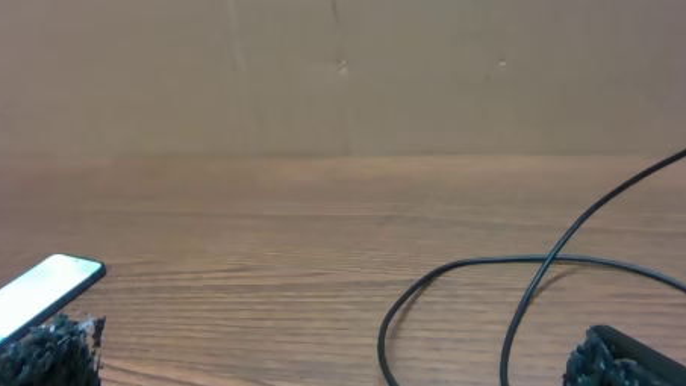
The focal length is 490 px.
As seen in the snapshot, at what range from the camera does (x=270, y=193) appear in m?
0.585

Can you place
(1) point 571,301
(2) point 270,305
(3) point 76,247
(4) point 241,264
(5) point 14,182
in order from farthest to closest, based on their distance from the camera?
(5) point 14,182 → (3) point 76,247 → (4) point 241,264 → (2) point 270,305 → (1) point 571,301

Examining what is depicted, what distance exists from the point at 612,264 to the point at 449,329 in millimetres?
151

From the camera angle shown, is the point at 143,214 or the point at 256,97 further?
the point at 256,97

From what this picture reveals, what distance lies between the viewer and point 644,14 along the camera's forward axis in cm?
50.0

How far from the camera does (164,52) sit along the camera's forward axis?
667mm

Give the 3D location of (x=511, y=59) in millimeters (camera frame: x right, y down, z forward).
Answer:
(193, -153, 556)

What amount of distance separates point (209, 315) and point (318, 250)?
0.378 ft

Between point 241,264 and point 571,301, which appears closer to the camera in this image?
point 571,301

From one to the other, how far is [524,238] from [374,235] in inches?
5.37

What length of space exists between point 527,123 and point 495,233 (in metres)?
0.194

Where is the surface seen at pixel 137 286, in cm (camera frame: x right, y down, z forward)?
(-18.5, 8.4, 44.5)

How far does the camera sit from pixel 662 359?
0.255 ft

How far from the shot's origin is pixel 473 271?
0.409 metres

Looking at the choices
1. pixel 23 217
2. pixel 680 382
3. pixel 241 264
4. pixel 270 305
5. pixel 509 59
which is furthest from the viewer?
pixel 23 217

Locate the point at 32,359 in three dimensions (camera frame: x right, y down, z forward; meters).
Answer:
(-0.049, 0.026, 0.078)

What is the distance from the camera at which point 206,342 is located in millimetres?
371

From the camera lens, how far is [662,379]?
0.074 metres

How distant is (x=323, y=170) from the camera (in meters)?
0.621

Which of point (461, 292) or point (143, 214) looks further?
point (143, 214)

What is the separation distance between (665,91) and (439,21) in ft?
0.843

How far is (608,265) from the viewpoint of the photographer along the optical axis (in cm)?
39.5

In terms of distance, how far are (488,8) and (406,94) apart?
0.136m
